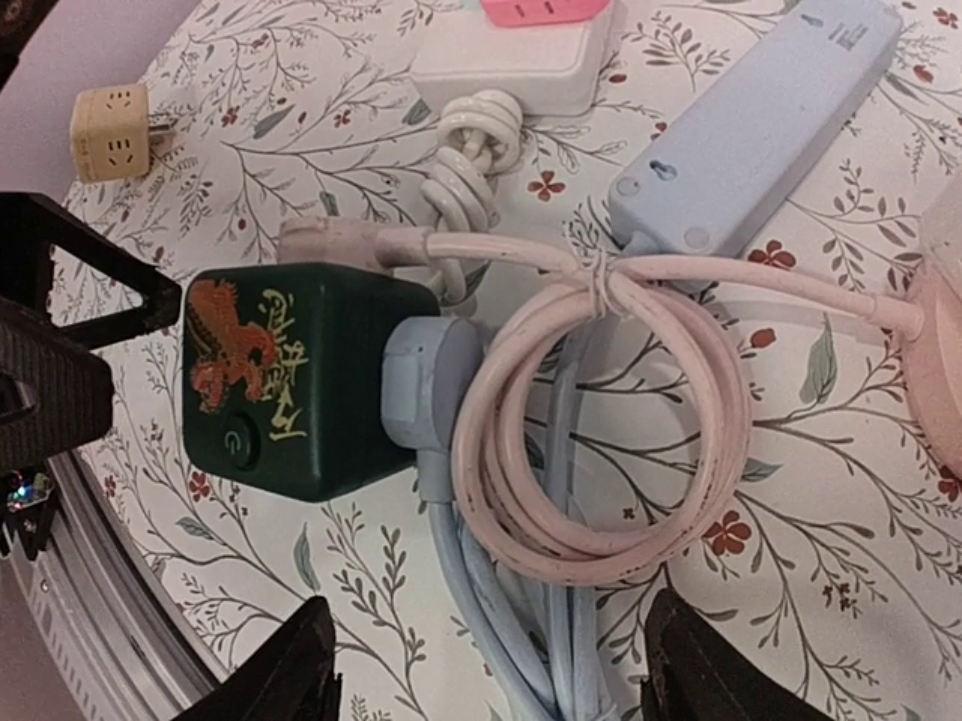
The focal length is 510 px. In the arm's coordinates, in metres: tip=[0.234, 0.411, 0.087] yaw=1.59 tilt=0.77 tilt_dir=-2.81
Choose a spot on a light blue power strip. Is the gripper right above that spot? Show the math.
Light blue power strip: at (752, 128)
Spot straight below the gripper: (535, 588)
Offset right in the picture: about 0.086 m
Offset up in the picture: about 0.139 m
Picture right, in the arm's axes = (cos(yaw), sin(yaw)) = (cos(1.59), sin(1.59)) = (-0.019, 1.000)
Picture up, in the arm's axes = (-sin(yaw), cos(yaw)) = (-1.000, -0.019)
Move = offset right * picture right + offset up * picture up = 0.086 * (-0.019, 1.000) + 0.139 * (-1.000, -0.019) = (-0.141, 0.083) m
Target = tip + move = (0.234, 0.411) + (-0.141, 0.083) = (0.093, 0.494) m
Length of the move = sqrt((-0.141)^2 + 0.083^2) = 0.164 m
Lined up (within 0.02 m)? 0.164 >= 0.02, so no
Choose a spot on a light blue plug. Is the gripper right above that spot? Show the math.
Light blue plug: at (429, 376)
Spot straight below the gripper: (535, 588)
Offset right in the picture: about -0.016 m
Offset up in the picture: about 0.054 m
Picture right, in the arm's axes = (cos(yaw), sin(yaw)) = (cos(1.59), sin(1.59)) = (-0.019, 1.000)
Picture up, in the arm's axes = (-sin(yaw), cos(yaw)) = (-1.000, -0.019)
Move = offset right * picture right + offset up * picture up = -0.016 * (-0.019, 1.000) + 0.054 * (-1.000, -0.019) = (-0.054, -0.017) m
Target = tip + move = (0.234, 0.411) + (-0.054, -0.017) = (0.180, 0.394) m
Length of the move = sqrt((-0.054)^2 + (-0.017)^2) = 0.057 m
Lined up (within 0.02 m)? 0.057 >= 0.02, so no
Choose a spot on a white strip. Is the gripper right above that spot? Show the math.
White strip: at (511, 60)
Spot straight below the gripper: (535, 588)
Offset right in the picture: about 0.003 m
Offset up in the picture: about 0.191 m
Picture right, in the arm's axes = (cos(yaw), sin(yaw)) = (cos(1.59), sin(1.59)) = (-0.019, 1.000)
Picture up, in the arm's axes = (-sin(yaw), cos(yaw)) = (-1.000, -0.019)
Move = offset right * picture right + offset up * picture up = 0.003 * (-0.019, 1.000) + 0.191 * (-1.000, -0.019) = (-0.191, -0.001) m
Target = tip + move = (0.234, 0.411) + (-0.191, -0.001) = (0.043, 0.410) m
Length of the move = sqrt((-0.191)^2 + (-0.001)^2) = 0.191 m
Lined up (within 0.02 m)? 0.191 >= 0.02, so no
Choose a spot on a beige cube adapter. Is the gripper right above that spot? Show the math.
Beige cube adapter: at (113, 132)
Spot straight below the gripper: (535, 588)
Offset right in the picture: about -0.273 m
Offset up in the picture: about 0.257 m
Picture right, in the arm's axes = (cos(yaw), sin(yaw)) = (cos(1.59), sin(1.59)) = (-0.019, 1.000)
Picture up, in the arm's axes = (-sin(yaw), cos(yaw)) = (-1.000, -0.019)
Move = offset right * picture right + offset up * picture up = -0.273 * (-0.019, 1.000) + 0.257 * (-1.000, -0.019) = (-0.252, -0.278) m
Target = tip + move = (0.234, 0.411) + (-0.252, -0.278) = (-0.018, 0.133) m
Length of the move = sqrt((-0.252)^2 + (-0.278)^2) = 0.375 m
Lined up (within 0.02 m)? 0.375 >= 0.02, so no
